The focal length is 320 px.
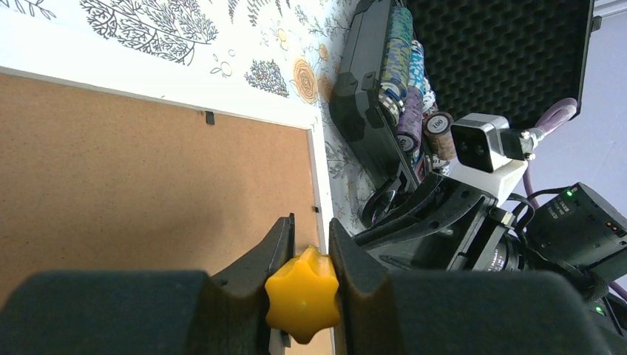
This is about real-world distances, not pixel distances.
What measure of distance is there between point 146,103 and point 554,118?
285 mm

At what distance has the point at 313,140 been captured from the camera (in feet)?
0.76

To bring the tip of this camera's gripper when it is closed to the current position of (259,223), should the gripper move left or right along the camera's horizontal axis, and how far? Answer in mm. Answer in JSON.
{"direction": "left", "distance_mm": 28}

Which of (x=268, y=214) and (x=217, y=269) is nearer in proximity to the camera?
(x=217, y=269)

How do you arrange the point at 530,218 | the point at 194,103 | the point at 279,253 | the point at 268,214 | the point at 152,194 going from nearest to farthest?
the point at 279,253, the point at 152,194, the point at 194,103, the point at 268,214, the point at 530,218

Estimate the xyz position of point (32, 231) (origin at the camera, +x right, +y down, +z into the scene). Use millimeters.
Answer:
(-83, 15, 92)

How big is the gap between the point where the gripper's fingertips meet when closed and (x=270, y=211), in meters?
0.04

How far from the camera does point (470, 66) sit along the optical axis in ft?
1.54

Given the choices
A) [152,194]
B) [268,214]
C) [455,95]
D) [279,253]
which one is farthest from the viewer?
[455,95]

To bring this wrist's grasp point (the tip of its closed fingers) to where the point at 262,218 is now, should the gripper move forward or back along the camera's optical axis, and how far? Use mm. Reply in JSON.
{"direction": "forward", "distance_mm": 29}

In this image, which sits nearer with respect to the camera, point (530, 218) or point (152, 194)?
point (152, 194)

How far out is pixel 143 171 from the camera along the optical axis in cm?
12.2

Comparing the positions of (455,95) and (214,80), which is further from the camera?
(455,95)

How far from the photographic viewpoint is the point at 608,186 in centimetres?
60.5

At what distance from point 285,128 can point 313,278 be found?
0.487ft

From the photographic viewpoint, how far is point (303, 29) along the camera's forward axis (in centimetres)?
28.7

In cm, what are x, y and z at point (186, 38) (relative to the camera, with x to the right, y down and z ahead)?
(-7.0, -7.8, 17.3)

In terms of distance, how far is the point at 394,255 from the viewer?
0.780 ft

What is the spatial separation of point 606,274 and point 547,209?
0.06 metres

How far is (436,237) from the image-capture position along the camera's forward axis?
24.0 centimetres

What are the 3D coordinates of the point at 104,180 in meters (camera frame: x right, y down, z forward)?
(-0.073, 0.000, 0.109)

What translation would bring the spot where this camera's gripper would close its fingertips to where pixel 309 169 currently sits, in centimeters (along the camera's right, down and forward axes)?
(-0.2, -2.7, 7.9)

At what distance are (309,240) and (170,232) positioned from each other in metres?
0.11

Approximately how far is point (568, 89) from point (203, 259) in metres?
0.59

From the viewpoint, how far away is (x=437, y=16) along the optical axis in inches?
16.18

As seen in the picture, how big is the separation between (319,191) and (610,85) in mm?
685

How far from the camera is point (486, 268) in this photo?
240mm
